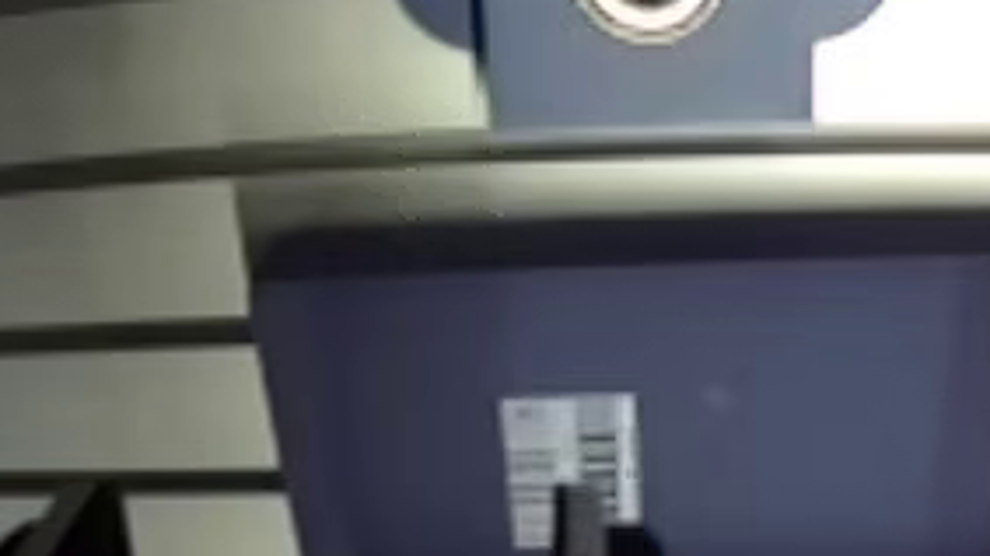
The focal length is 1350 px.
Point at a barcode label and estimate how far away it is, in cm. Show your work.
Position in the image: (568, 431)
Edges: (508, 474), (637, 465)
Apparent size = √((637 - 508)² + (474 - 465)²) = 129 px
True size ≈ 3.6 cm
Distance from the camera = focal length · true size / apparent size = 1350 · 3.6 / 129 = 37.7 cm
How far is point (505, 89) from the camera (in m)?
0.297
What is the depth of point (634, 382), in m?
0.358
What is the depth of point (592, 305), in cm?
34.7
